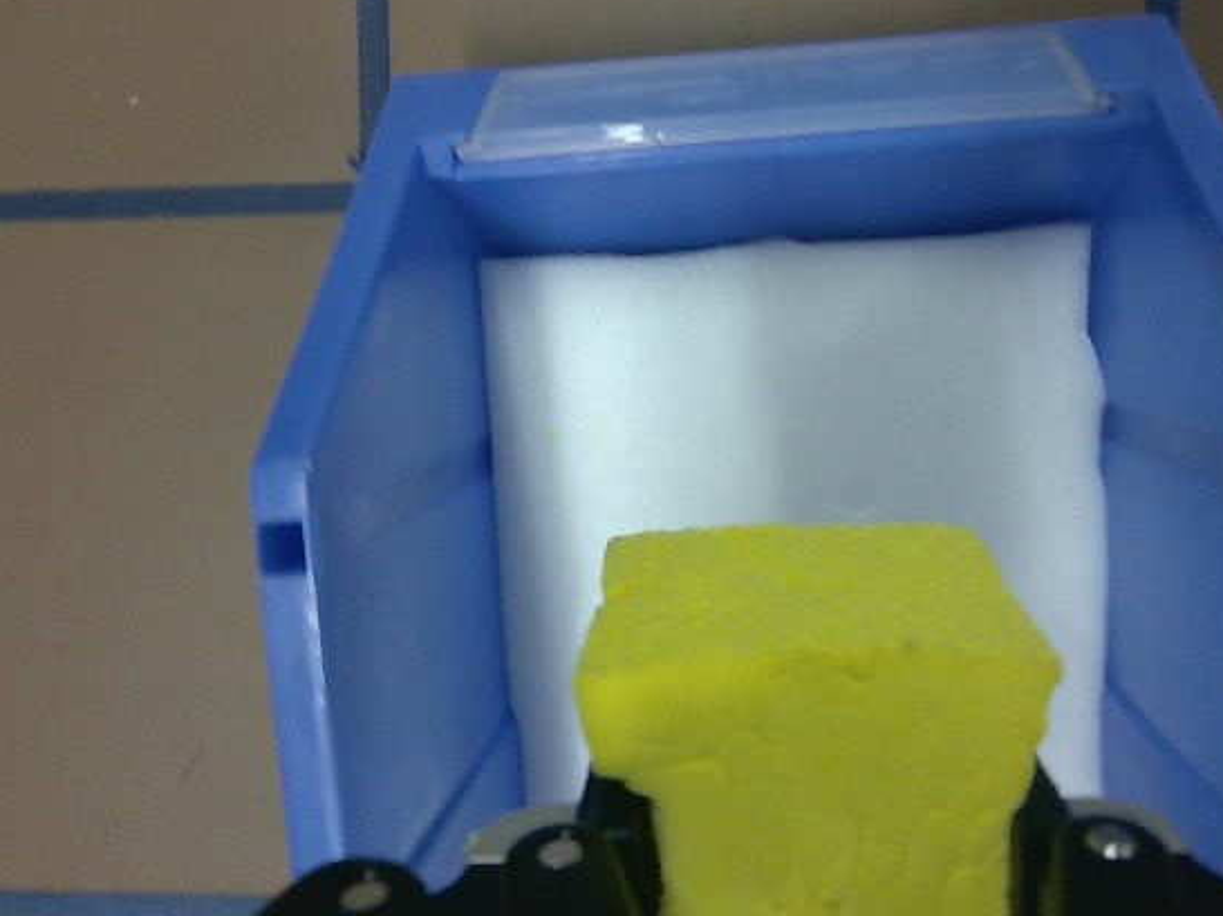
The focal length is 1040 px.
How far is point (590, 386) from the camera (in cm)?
29.5
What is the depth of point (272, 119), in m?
0.329
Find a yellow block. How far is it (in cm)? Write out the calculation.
Position in the image: (820, 697)
Endpoints: (583, 720), (1044, 720)
Apparent span = 1044 - 583 = 461 px
Real span: about 6.0 cm
Distance from the camera = focal length * real span / apparent span = 1040 * 6.0 / 461 = 13.5 cm
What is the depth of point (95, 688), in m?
0.360
